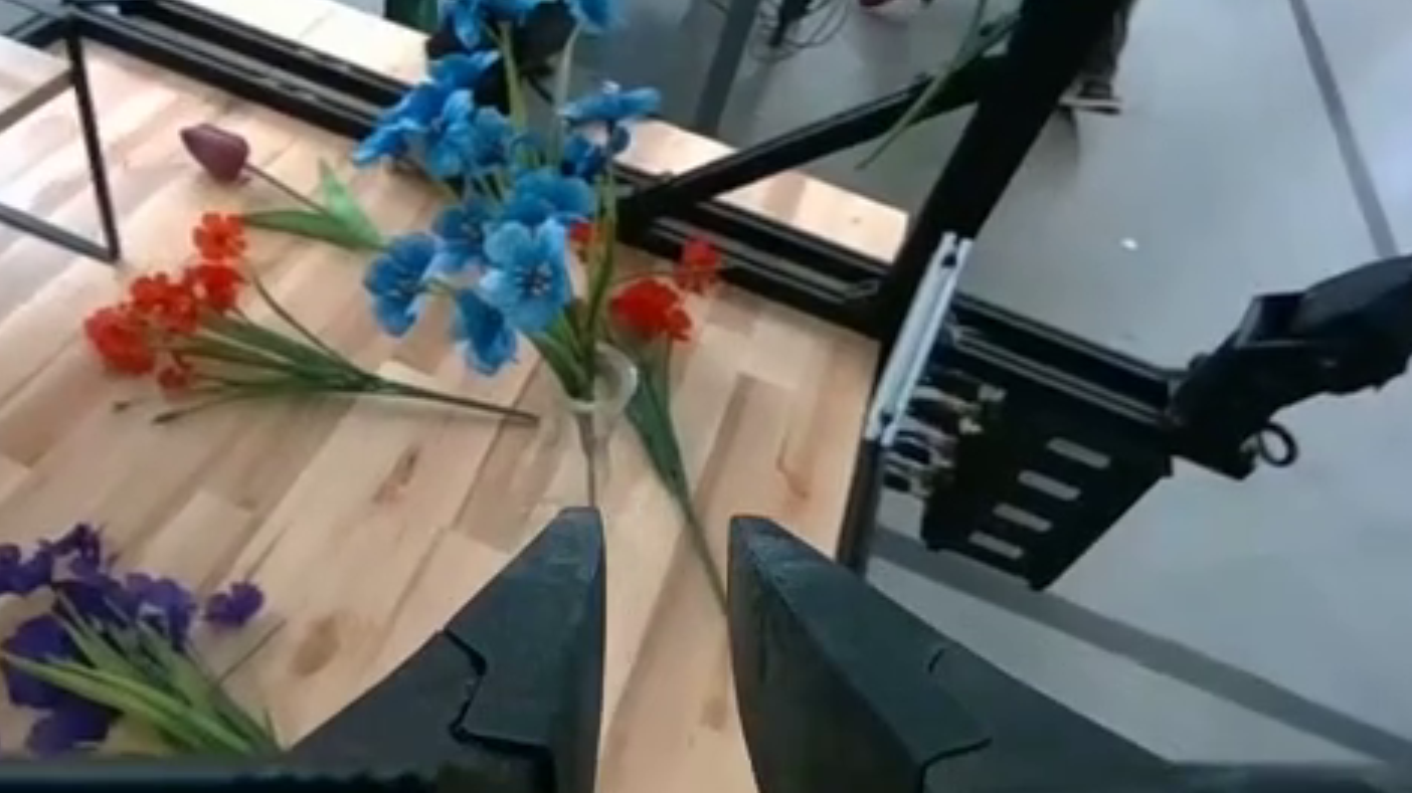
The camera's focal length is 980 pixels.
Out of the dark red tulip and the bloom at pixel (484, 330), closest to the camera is the bloom.
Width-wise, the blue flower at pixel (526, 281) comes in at 1 inch.
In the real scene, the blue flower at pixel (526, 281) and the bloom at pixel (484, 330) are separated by 1 inch, point to point.
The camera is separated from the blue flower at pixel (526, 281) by 12 inches.
